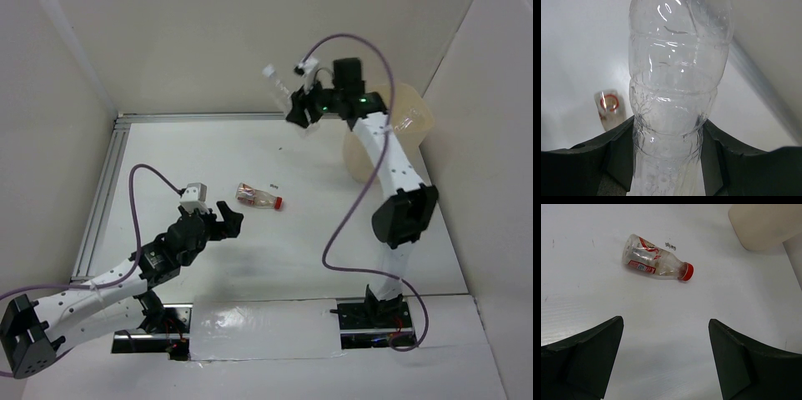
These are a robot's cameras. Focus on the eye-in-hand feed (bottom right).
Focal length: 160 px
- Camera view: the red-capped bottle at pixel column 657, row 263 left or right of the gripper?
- left
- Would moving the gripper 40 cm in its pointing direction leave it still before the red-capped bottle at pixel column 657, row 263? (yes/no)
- no
